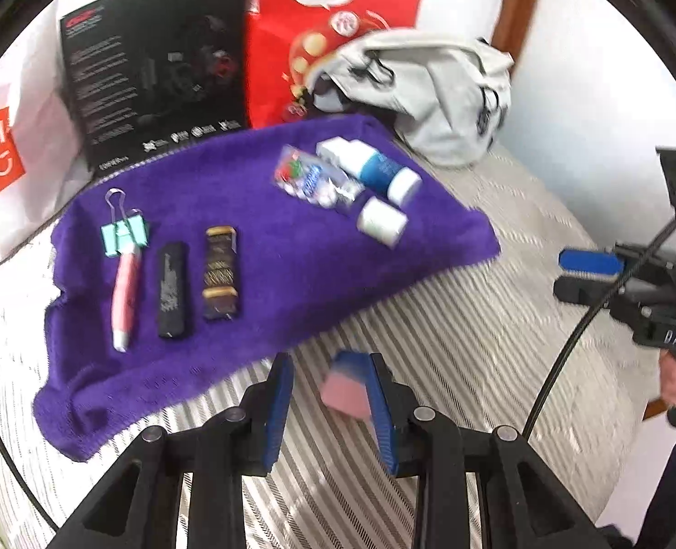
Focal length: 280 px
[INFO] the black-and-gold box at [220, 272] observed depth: 17.9 centimetres
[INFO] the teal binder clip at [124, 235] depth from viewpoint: 18.2 centimetres
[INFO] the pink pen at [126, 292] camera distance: 15.4 centimetres
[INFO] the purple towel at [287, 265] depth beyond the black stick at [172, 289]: 3.8 centimetres
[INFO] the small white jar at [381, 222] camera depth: 21.0 centimetres
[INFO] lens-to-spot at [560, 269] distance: 26.4 centimetres
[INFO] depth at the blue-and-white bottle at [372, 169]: 24.4 centimetres
